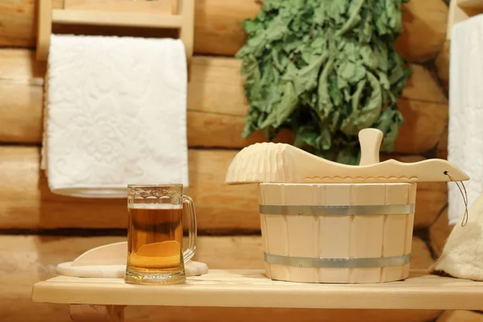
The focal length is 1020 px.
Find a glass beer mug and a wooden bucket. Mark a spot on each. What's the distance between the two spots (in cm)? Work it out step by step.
Glass beer mug: at (158, 234), depth ≈ 157.0 cm
Wooden bucket: at (336, 231), depth ≈ 159.6 cm
Gap across the image ≈ 27.8 cm
Depth gap = 159.6 - 157.0 = 2.6 cm
Distance = sqrt(gap across the image^2 + depth gap^2) = sqrt(27.8^2 + 2.6^2) = 27.9 cm
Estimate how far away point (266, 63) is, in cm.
199.1
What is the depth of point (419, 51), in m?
2.127
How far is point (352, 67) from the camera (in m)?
1.930
